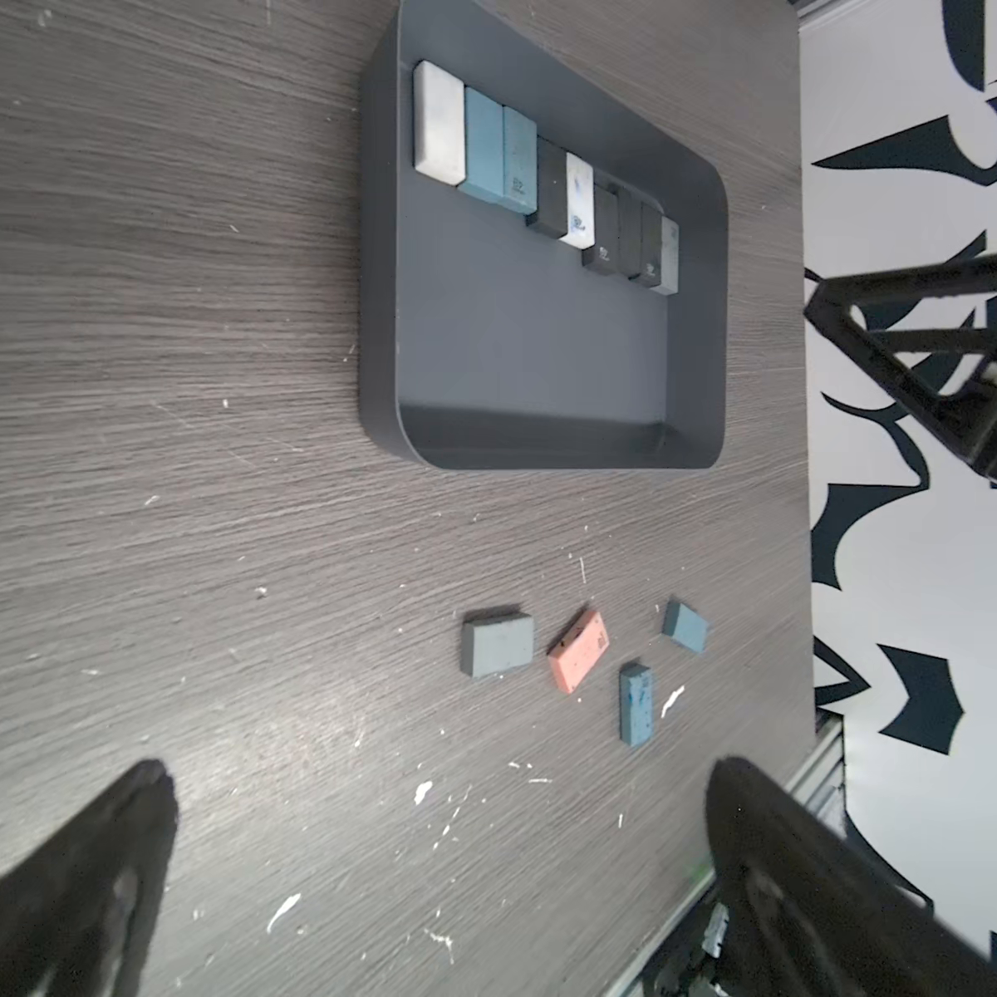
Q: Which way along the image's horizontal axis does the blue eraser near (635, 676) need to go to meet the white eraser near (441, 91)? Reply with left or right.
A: left
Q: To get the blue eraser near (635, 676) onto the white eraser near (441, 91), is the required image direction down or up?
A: up
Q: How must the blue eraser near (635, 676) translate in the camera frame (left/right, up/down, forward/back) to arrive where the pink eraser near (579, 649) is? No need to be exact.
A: left: 5 cm / up: 3 cm / back: 4 cm
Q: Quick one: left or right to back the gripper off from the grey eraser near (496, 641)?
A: left
